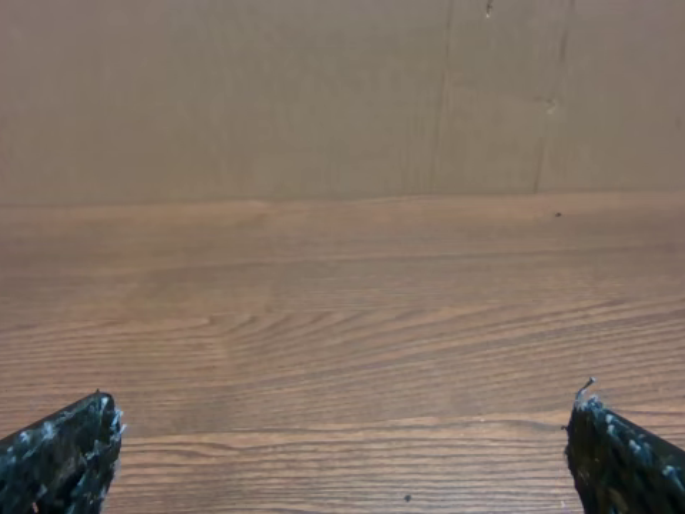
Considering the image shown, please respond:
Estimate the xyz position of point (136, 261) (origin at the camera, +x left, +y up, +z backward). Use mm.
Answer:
(213, -5, -481)

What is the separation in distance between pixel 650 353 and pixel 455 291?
0.521 ft

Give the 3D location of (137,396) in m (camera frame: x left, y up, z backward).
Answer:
(0.142, -0.097, -0.323)

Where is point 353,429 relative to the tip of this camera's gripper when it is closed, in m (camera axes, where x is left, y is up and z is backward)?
(-0.006, -0.076, -0.200)

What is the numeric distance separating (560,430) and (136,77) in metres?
0.556

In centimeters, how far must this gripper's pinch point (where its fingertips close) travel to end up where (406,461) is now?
20.3

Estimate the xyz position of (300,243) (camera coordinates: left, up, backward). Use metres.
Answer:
(0.046, 0.015, -0.510)

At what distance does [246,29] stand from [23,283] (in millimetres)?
354

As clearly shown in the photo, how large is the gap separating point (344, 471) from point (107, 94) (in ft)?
1.658

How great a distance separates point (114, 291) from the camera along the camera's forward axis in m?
0.434

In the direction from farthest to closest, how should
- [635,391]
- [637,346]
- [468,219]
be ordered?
[468,219] → [637,346] → [635,391]

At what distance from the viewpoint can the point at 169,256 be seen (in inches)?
19.37

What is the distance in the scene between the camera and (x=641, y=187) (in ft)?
2.101

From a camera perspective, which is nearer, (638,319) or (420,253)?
(638,319)

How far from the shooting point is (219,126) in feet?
1.875

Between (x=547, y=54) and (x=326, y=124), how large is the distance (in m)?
0.281

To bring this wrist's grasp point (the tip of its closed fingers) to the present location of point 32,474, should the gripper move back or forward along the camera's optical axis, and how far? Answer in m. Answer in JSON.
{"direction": "back", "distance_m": 0.025}

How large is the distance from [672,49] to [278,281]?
21.85 inches

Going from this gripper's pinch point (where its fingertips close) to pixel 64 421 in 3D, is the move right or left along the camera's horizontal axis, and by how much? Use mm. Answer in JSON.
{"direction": "left", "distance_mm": 48}

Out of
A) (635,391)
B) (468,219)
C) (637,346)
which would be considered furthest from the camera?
(468,219)

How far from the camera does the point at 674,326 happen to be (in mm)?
380

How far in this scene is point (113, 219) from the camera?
22.52 inches

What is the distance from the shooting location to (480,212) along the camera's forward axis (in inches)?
22.71

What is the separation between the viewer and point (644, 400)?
1.025 ft

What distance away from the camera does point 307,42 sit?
1.749 ft

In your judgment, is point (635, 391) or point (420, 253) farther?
point (420, 253)

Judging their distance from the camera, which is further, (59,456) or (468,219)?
(468,219)
